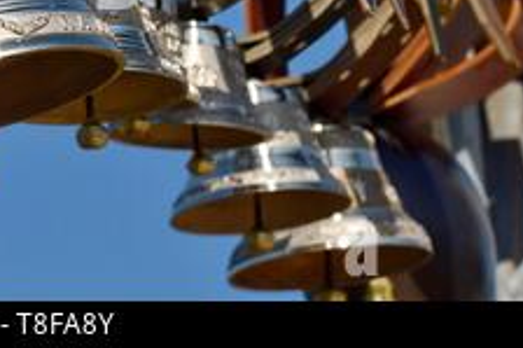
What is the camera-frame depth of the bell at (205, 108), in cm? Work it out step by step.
Opposite edges: (112, 130), (270, 131)
Real span across the view ≈ 31.9 cm
Span in the image = √((270 - 112)² + (131 - 130)²) = 158 px
Focal length ≈ 3370 px
Distance from the camera = focal length × real span / span in the image = 3370 × 31.9 / 158 = 680.4 cm
